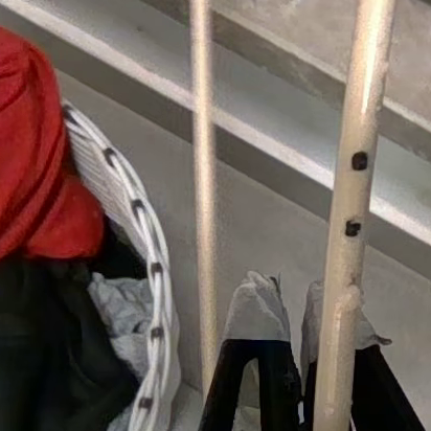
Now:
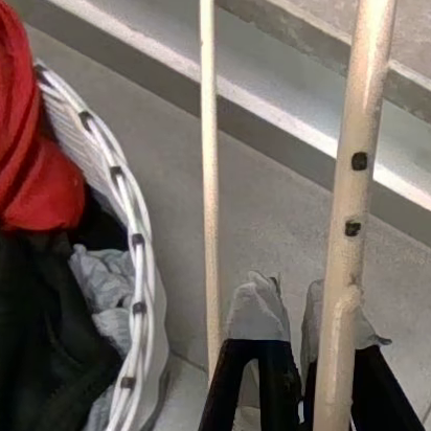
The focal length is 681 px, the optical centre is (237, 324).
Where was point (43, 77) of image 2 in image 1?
[70, 116]
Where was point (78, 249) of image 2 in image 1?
[96, 277]
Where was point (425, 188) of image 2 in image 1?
[426, 224]
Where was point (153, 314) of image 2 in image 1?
[169, 339]
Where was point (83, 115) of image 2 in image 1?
[106, 151]
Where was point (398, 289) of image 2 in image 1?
[400, 320]
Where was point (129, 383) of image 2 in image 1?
[146, 403]
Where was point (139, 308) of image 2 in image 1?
[157, 333]
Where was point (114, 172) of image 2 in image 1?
[135, 204]
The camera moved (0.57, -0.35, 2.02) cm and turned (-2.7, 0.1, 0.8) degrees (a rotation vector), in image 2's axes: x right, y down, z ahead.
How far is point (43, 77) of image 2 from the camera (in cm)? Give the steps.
Same point in image 1: (70, 116)
Lens distortion: small
Without the rotation = (70, 116) rotated by (2.7, -0.1, -0.8) degrees = (63, 83)
Parallax in x = 63 - 43 = 20 px
Pixels from centre = 63 - 237 = -174 px
Depth = (focal length * move right - pixels from centre * move ahead) / parallax = (681 * 0.57 - (-174) * 2.02) / 20 = (388.17 - (-351.48)) / 20 = 739.65 / 20 = 37.0 cm
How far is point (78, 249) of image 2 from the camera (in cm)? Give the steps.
Same point in image 1: (96, 277)
Lens distortion: small
Without the rotation = (96, 277) rotated by (2.7, -0.1, -0.8) degrees = (93, 247)
Parallax in x = 93 - 78 = 15 px
Pixels from centre = 93 - 237 = -144 px
Depth = (focal length * move right - pixels from centre * move ahead) / parallax = (681 * 0.57 - (-144) * 2.02) / 15 = (388.17 - (-290.88)) / 15 = 679.05 / 15 = 45.3 cm
